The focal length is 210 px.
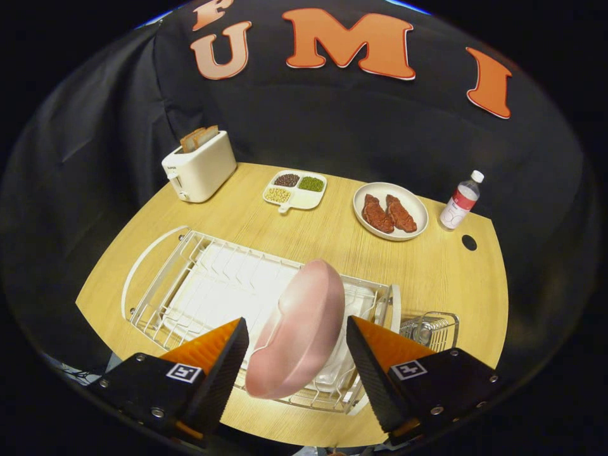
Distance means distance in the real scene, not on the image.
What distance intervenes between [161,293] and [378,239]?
47.2 cm

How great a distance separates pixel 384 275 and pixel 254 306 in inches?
9.61

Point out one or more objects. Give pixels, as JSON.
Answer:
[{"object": "dish rack", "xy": [163, 278]}]

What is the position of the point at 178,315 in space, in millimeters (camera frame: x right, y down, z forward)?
(-230, 183, 297)

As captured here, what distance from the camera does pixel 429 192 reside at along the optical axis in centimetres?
55.3

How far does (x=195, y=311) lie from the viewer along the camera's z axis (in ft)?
1.007

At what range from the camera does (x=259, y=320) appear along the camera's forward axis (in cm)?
30.5

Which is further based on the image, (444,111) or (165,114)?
(165,114)

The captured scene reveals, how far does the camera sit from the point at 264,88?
0.474 meters

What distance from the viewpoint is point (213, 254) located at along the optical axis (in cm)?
38.8

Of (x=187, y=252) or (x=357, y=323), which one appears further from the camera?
(x=187, y=252)

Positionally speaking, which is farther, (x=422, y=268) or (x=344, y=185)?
(x=344, y=185)

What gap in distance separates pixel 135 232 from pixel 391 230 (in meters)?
0.670

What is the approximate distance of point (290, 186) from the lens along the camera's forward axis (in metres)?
0.543

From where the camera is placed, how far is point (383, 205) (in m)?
0.494

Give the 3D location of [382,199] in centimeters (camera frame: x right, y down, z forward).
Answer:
(20.5, -8.5, 50.8)

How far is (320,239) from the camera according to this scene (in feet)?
1.403

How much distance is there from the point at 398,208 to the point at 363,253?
7.01 inches
